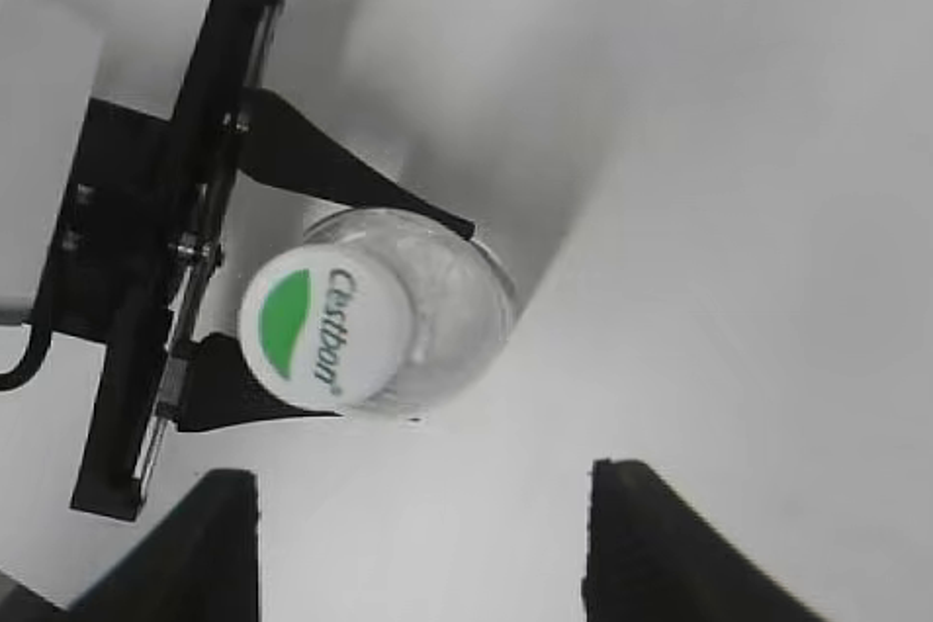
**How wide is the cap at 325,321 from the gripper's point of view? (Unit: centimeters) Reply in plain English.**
Maybe 3.4cm.

